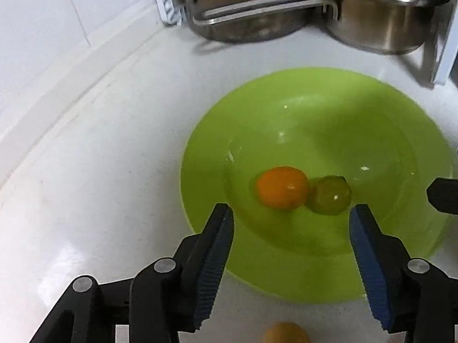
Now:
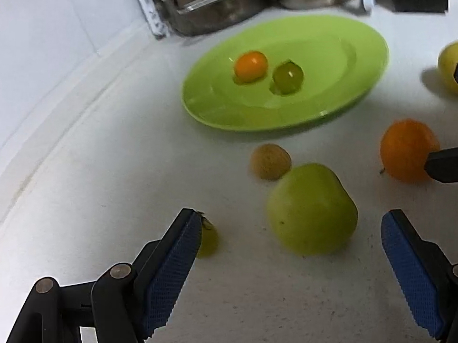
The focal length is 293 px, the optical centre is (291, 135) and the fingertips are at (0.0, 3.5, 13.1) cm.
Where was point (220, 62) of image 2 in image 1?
[243, 114]
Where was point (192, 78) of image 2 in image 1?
[203, 126]
